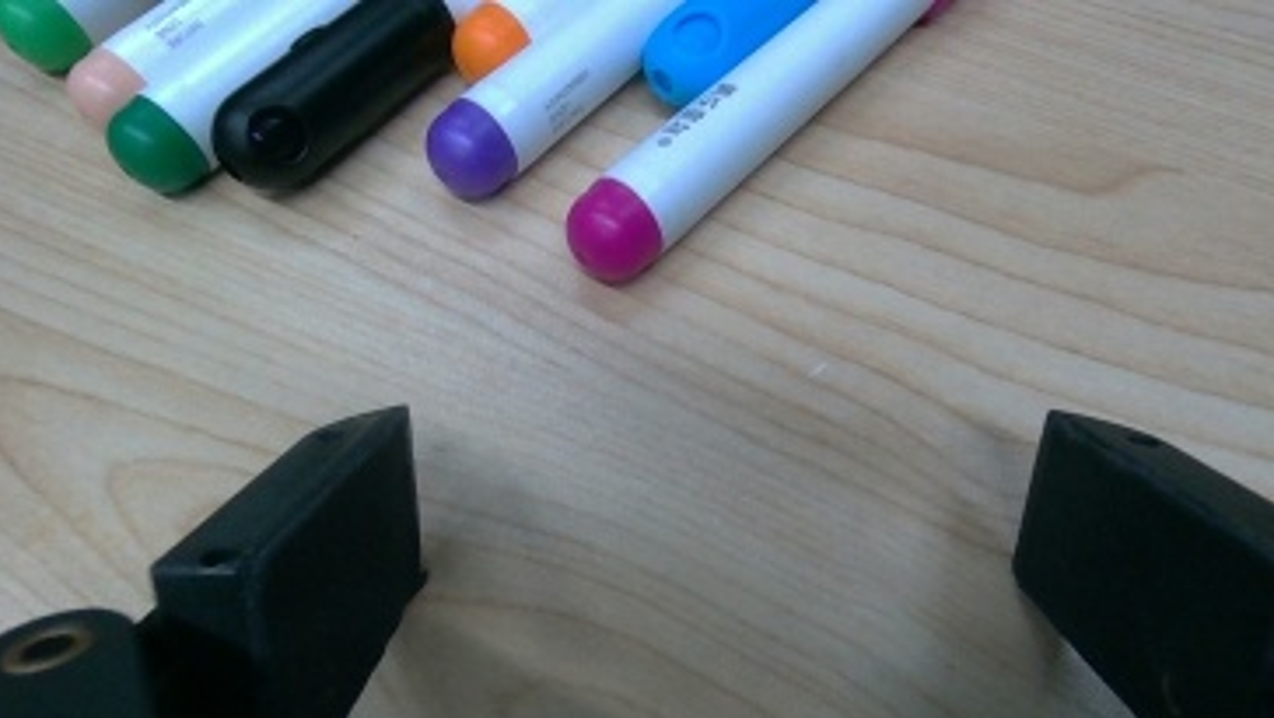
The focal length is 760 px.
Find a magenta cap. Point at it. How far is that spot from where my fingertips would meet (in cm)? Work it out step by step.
Where the fingertips would meet: at (702, 464), depth ≈ 11.2 cm
Magenta cap: at (614, 236), depth ≈ 11.4 cm
Ahead = object depth - fingertip depth = 11.4 - 11.2 = 0.2 cm
Right of the fingertips ≈ -1.3 cm
Down from the fingertips ≈ -3.4 cm
Straight-line distance = sqrt(ahead^2 + right^2 + down^2) = sqrt(0.2^2 + (-1.3)^2 + (-3.4)^2) = 3.6 cm
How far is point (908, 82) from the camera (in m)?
0.145
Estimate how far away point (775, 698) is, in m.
0.095
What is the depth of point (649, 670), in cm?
9.6
